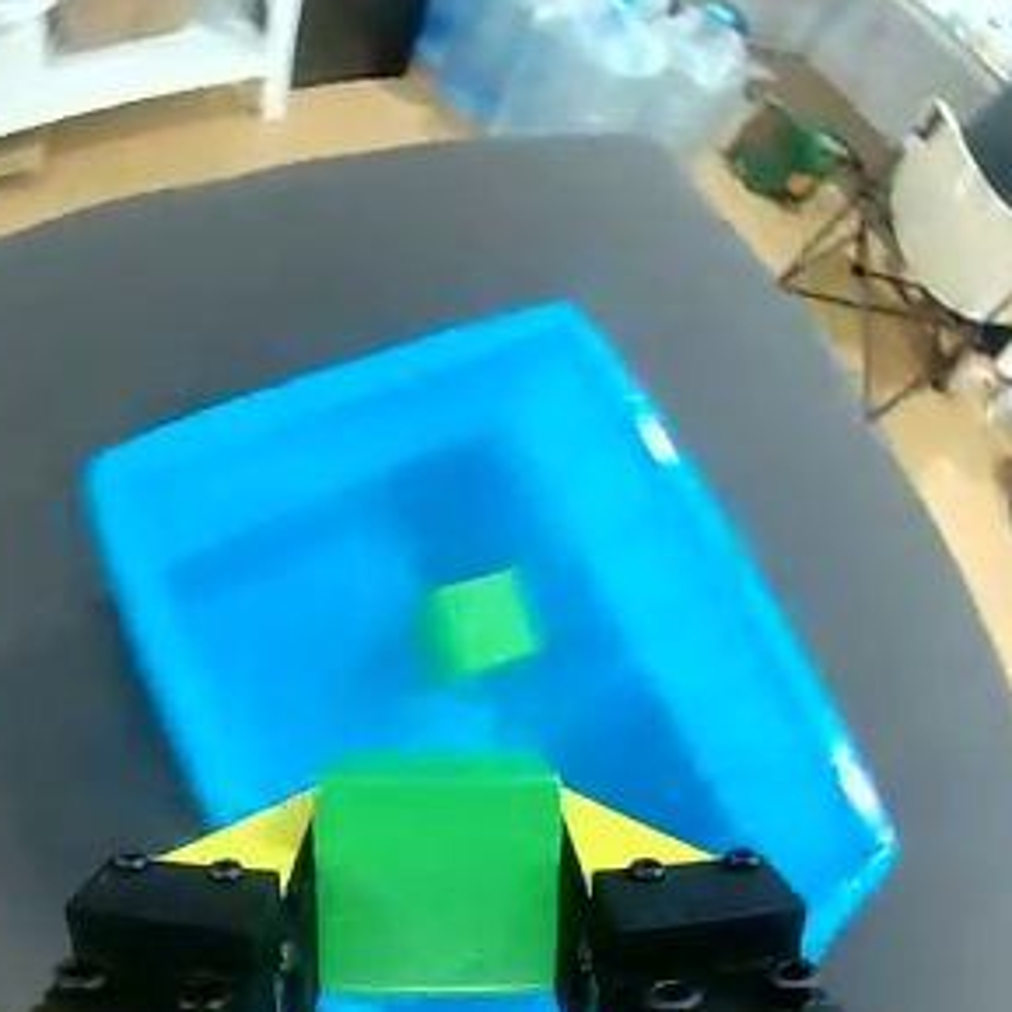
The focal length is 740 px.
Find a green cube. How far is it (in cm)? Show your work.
Position in the image: (477, 618)
Edge pixels: (430, 639), (527, 611)
Span in pixels = sqrt((527 - 430)**2 + (639 - 611)**2) = 101 px
Real span ~ 3.3 cm
Distance = focal length * real span / span in pixels = 740 * 3.3 / 101 = 24.2 cm
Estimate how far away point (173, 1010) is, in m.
0.06
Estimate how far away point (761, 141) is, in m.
1.58
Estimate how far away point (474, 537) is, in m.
0.28
